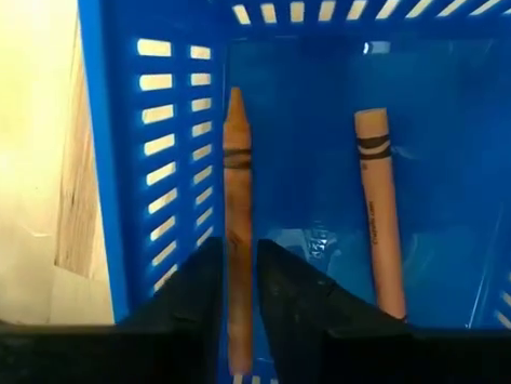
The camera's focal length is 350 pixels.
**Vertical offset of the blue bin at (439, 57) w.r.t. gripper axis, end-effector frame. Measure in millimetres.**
up 58 mm

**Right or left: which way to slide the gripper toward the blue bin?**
right

